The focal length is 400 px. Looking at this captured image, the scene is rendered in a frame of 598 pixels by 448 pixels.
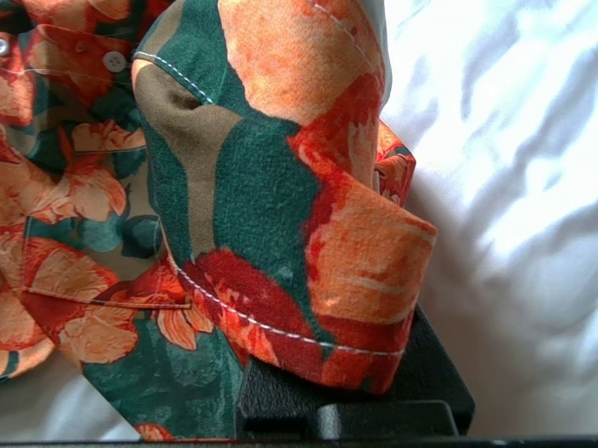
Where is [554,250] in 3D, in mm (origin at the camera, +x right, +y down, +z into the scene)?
(130, 13, 205)

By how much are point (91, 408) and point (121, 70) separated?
19.9 cm

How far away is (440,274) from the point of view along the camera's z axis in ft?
0.706

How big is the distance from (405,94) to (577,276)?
0.453 ft

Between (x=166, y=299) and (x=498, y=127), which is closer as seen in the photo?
(x=166, y=299)

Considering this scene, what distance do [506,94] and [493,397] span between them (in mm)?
166

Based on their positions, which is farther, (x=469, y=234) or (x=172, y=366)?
(x=469, y=234)

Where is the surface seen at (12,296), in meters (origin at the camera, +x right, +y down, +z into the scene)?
(-0.194, 0.049, 0.265)

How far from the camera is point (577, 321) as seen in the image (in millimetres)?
194

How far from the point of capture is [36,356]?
249mm

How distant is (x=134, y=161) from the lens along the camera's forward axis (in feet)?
0.716

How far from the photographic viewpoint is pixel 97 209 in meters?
0.208

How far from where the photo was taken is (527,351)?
19.6cm

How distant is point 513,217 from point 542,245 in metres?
0.020

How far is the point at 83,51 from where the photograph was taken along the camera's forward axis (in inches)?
8.57

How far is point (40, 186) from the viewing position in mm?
214

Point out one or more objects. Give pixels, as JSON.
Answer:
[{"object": "shirt", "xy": [266, 205]}]
